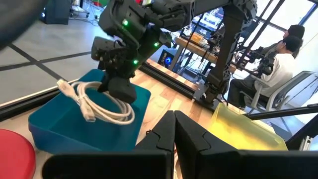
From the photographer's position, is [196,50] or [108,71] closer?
[108,71]

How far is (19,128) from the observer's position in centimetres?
31.2

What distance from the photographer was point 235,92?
8.701 feet

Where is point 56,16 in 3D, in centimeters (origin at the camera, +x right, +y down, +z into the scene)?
(-203.9, -145.5, 313.1)

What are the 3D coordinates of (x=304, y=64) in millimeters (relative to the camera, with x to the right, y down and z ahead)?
(3268, -597, 3619)

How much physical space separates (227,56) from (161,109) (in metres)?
0.294

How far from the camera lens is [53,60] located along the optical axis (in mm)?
2116

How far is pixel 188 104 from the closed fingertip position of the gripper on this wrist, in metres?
0.554

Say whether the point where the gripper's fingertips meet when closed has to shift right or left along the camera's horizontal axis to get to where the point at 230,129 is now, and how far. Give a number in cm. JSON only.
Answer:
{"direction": "right", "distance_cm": 26.2}

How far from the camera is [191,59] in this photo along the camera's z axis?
322.1cm

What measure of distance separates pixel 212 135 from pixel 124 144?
1.114 feet

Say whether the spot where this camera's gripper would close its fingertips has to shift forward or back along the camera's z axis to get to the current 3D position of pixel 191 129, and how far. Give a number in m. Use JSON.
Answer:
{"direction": "back", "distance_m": 0.033}

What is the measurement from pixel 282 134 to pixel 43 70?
3.934 m

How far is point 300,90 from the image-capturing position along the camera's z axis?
415.0 centimetres

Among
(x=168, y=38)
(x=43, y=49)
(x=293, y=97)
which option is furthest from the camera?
(x=293, y=97)

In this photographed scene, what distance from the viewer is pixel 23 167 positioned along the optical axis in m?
0.241

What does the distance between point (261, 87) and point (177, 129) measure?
2.527m

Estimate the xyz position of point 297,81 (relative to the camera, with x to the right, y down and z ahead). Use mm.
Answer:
(1741, -119, 2011)

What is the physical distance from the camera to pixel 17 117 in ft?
1.082

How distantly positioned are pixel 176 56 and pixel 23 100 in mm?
1895

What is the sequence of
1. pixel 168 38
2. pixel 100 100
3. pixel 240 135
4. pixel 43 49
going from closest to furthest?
pixel 168 38 → pixel 100 100 → pixel 240 135 → pixel 43 49

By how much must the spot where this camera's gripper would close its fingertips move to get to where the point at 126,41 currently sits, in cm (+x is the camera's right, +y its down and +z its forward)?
(-7.3, -11.4, 19.4)

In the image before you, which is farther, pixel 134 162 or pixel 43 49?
pixel 43 49

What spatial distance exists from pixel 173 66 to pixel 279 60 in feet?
4.301

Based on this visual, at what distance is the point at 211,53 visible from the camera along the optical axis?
1.891m

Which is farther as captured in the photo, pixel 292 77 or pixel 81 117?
pixel 292 77

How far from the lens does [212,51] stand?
1.923 m
